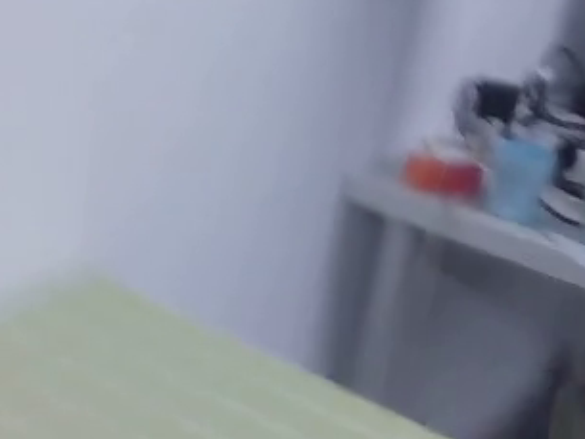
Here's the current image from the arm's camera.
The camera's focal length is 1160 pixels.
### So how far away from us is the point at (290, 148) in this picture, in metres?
1.306

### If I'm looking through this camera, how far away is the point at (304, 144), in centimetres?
132.8

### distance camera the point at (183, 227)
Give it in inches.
46.2

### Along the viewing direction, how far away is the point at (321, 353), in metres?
1.569

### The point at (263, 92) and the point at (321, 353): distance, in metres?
0.475

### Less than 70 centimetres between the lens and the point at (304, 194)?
No.

